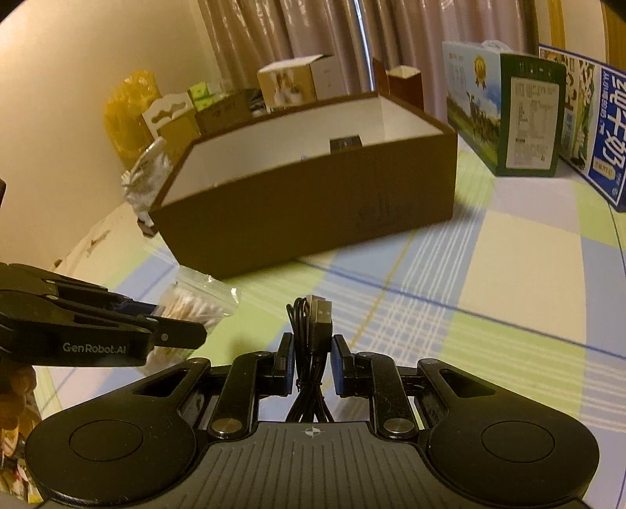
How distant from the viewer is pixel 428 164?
0.898 ft

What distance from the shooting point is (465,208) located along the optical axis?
13.39 inches

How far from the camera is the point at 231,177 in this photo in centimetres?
49.7

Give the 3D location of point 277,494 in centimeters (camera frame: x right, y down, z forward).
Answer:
(-0.6, 3.7, 3.8)

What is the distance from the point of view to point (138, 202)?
101.5 centimetres

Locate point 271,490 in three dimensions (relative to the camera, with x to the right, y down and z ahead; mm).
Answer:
(-7, 37, 39)

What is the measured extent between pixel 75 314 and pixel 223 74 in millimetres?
2012

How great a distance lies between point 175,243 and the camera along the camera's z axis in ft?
0.973

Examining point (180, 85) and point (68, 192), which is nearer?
point (68, 192)

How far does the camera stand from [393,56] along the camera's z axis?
104.1 cm

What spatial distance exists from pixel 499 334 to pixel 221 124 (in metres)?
1.264

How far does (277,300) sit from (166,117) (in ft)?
4.632

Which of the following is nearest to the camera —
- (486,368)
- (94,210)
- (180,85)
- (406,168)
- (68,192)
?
(486,368)

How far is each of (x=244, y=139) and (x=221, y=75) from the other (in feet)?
5.285

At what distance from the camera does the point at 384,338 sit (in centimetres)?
24.6

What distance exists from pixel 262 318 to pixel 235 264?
0.078m

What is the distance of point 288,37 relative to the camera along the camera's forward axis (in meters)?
1.185

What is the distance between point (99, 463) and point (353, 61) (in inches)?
61.92

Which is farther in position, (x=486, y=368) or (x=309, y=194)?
(x=309, y=194)

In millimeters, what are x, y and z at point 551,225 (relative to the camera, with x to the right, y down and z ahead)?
(310, -59, 282)

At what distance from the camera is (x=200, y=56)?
1.464 m

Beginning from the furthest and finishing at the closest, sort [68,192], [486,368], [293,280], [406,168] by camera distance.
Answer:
1. [68,192]
2. [293,280]
3. [406,168]
4. [486,368]

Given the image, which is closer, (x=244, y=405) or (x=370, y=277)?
(x=244, y=405)
